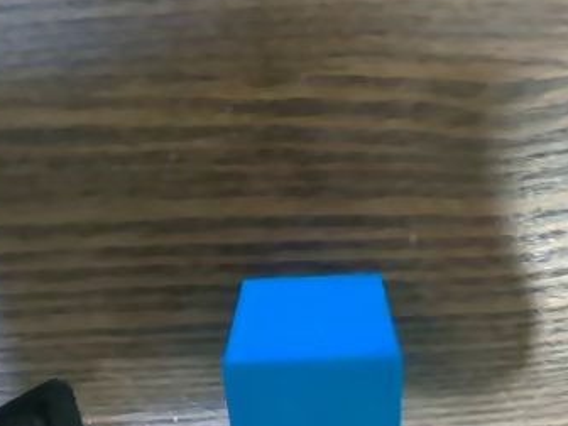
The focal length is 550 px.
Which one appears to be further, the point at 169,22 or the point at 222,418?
the point at 222,418

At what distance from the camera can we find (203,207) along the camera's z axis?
3.85 inches

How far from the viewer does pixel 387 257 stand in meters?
0.099

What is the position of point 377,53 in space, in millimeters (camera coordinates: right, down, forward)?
(15, -25, 89)

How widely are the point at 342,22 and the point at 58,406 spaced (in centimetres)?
7.8

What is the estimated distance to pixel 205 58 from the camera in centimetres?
9.0

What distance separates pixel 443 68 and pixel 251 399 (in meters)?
0.060

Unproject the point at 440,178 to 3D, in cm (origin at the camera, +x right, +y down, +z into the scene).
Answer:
(2.7, -0.6, 9.4)

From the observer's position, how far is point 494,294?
101mm

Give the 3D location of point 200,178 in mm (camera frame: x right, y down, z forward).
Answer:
(-14, -6, 96)

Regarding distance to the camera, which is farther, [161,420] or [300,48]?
[161,420]

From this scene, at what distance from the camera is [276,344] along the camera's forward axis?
81 mm

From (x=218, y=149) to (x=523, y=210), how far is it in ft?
0.178

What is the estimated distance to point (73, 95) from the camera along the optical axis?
0.304 feet

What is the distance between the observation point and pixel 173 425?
0.370 feet

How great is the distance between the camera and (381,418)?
7.8 cm

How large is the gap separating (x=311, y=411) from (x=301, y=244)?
3.1 cm

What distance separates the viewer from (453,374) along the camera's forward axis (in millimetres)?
106

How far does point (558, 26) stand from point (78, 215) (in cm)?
8.6
